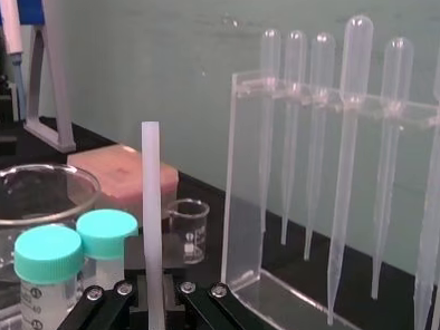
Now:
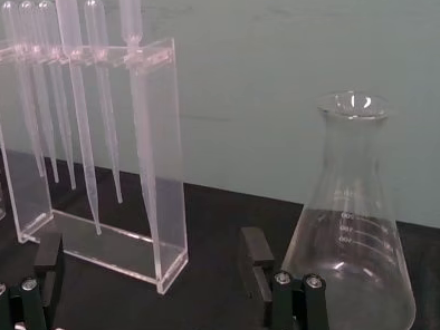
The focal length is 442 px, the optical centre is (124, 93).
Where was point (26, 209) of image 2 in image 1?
[236, 262]
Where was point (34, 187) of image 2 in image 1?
[248, 240]
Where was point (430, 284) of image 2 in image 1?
out of view
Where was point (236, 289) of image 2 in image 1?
out of view
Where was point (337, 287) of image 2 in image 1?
out of view
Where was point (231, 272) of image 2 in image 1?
out of view
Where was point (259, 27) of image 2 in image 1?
out of view
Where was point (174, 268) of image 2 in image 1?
out of view
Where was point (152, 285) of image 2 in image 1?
out of view
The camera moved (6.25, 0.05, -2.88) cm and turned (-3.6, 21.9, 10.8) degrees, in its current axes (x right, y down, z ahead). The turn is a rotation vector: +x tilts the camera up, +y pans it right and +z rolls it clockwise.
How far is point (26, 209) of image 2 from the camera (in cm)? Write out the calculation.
Match in image 1: (236, 262)
Lens distortion: small
Without the rotation = (236, 262) rotated by (3.6, -21.9, -10.8) degrees = (90, 219)
Disparity in x = 90 − 26 = 64 px
Pixels from centre = 90 − 124 = -34 px
Depth = (focal length × move right − pixels from centre × move ahead) ÷ disparity = (442 × 6.25 − (-34) × (-2.88)) ÷ 64 = (2762.5 − 97.92) ÷ 64 = 2664.58 ÷ 64 = 41.6 cm
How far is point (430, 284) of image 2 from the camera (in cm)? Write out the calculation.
Match in image 1: out of view, so can't triangulate
Estimated depth ≈ 30.6 cm
